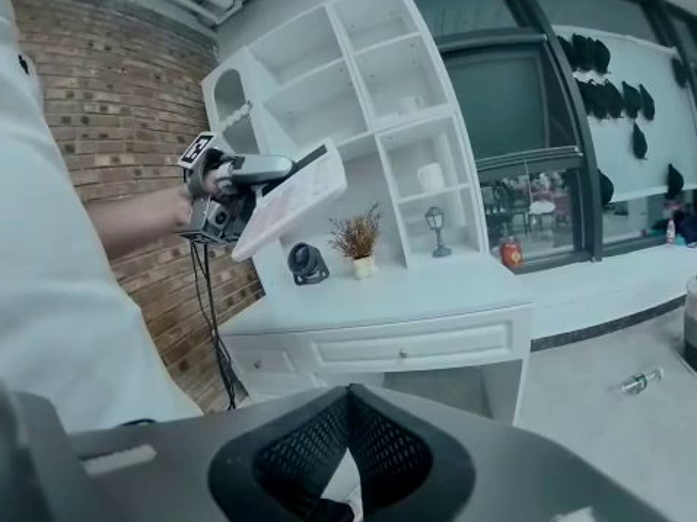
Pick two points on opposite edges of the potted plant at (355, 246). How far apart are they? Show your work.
Real size ≈ 23.0 cm
Edge pixels: (355, 216), (355, 276)
Size in pixels = 276 - 216 = 60 px
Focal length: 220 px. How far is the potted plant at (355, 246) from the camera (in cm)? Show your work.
Distance = focal length · real size / size in pixels = 220 · 23.0 / 60 = 84.3 cm
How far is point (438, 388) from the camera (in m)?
1.137
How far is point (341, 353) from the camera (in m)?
0.584
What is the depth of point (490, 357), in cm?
45.5
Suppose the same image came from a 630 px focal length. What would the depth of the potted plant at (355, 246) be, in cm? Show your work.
Distance = focal length · real size / size in pixels = 630 · 23.0 / 60 = 241.5 cm
